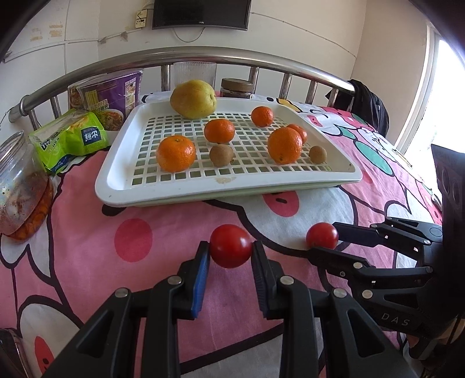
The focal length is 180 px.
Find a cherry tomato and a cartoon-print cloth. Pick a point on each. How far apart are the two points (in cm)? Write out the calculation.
Cherry tomato: pixel (230, 242), depth ≈ 10.7 cm
Cartoon-print cloth: pixel (91, 248), depth ≈ 11.8 cm
Offset in the image plane ≈ 12.3 cm
Depth offset = 11.8 - 10.7 = 1.1 cm
Total distance = sqrt(offset in the image plane^2 + depth offset^2) = sqrt(12.3^2 + 1.1^2) = 12.3 cm
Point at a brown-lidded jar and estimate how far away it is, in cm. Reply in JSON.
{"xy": [239, 88], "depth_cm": 31.5}
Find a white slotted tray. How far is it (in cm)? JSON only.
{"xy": [130, 179], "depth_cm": 16.8}
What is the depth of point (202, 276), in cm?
8.8
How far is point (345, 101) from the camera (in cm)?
64.2
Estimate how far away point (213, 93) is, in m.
0.26
